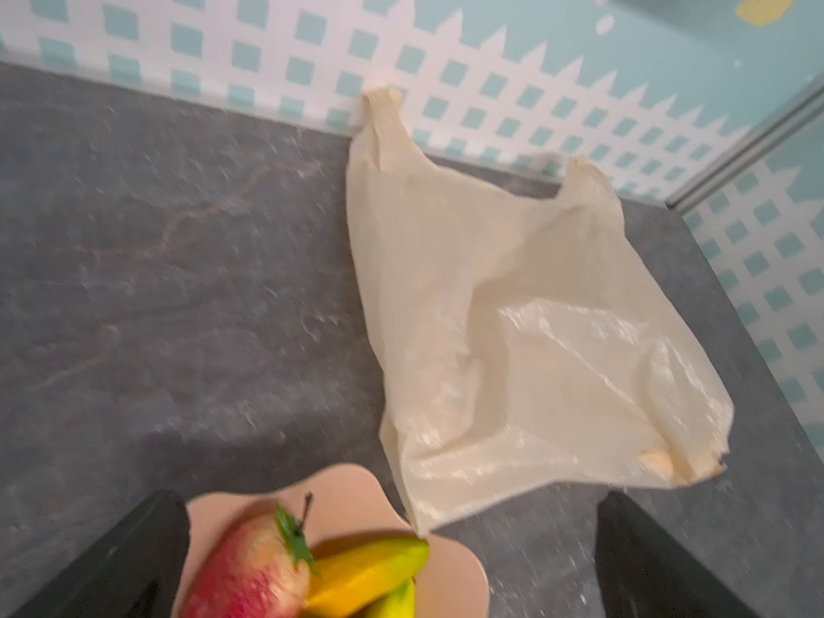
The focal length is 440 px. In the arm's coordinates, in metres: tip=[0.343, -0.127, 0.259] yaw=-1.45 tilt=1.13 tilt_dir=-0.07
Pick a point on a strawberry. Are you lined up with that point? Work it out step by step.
Strawberry: at (243, 590)
Spot straight below the gripper: (257, 573)
Error right in the image ≈ -0.005 m
Error up in the image ≈ -0.006 m
Image right, in the arm's axes = (cos(yaw), sin(yaw)) = (cos(-1.45), sin(-1.45)) = (0.121, -0.993)
Image up, in the arm's axes = (-sin(yaw), cos(yaw)) = (0.993, 0.121)
Move = error right × image right + error up × image up = -0.005 × (0.121, -0.993) + (-0.006) × (0.993, 0.121) = (-0.007, 0.004) m
Target = tip + move = (0.343, -0.127) + (-0.007, 0.004) = (0.336, -0.123) m
Length of the move = √((-0.007)² + 0.004²) = 0.008 m
Lined up (within 0.02 m)? 0.008 < 0.02, so yes
